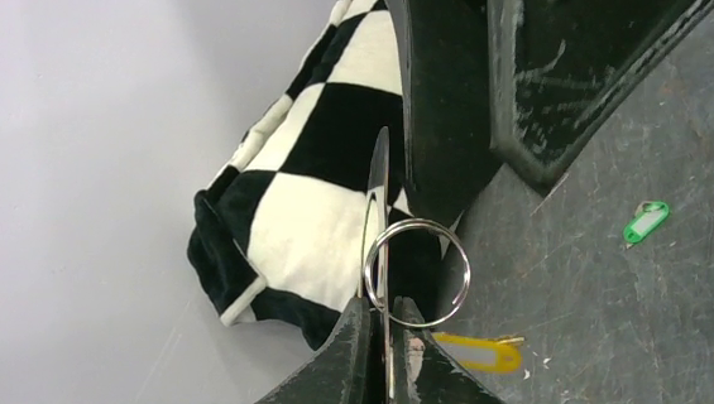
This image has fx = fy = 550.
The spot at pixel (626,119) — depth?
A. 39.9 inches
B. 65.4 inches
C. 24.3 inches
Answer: C
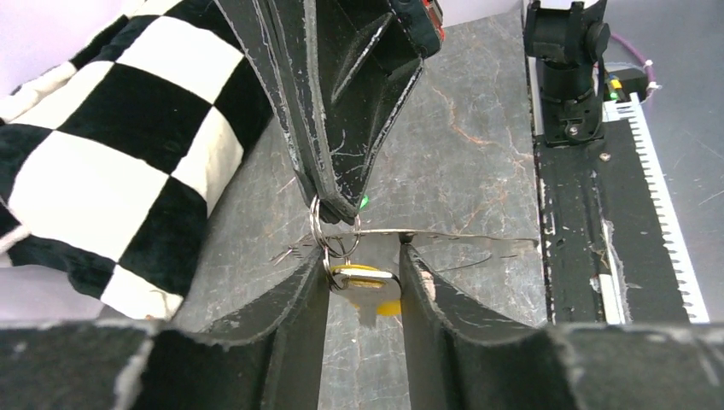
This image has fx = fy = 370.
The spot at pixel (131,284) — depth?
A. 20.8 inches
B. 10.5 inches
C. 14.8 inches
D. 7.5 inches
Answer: A
